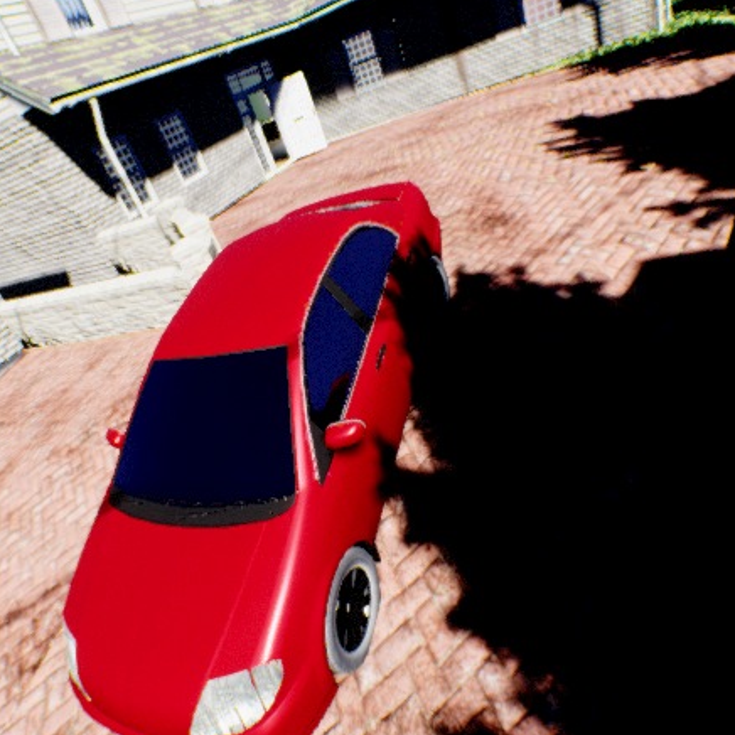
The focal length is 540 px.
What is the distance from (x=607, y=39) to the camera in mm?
14151

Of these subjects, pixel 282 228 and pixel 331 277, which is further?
pixel 282 228

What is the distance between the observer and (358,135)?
1734 cm

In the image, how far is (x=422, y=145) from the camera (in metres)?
11.5

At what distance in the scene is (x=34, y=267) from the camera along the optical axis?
12026mm

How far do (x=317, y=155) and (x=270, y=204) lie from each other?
17.0ft

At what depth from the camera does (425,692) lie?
3.12 m

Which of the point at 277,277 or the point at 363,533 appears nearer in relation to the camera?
the point at 363,533

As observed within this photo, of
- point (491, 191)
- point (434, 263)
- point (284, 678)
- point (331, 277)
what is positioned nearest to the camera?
point (284, 678)

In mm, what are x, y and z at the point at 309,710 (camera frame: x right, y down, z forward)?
(-321, 1830, 2856)

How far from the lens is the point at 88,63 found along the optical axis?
393 inches

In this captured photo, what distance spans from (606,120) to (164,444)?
7834 millimetres

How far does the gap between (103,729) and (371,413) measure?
2.93 meters

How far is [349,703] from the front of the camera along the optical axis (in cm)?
321

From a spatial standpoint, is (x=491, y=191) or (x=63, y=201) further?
(x=63, y=201)

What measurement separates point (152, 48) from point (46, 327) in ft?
22.2

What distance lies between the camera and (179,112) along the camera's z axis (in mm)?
12869

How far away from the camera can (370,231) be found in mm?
4403

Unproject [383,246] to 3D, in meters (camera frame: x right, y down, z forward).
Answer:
(0.11, -0.99, 4.46)

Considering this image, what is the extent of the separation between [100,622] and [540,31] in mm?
16489

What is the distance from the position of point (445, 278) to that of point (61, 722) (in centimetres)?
490

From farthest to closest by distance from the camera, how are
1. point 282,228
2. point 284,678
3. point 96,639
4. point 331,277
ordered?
point 282,228 → point 331,277 → point 96,639 → point 284,678

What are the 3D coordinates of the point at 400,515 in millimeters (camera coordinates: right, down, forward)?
(225, 1087, 4011)
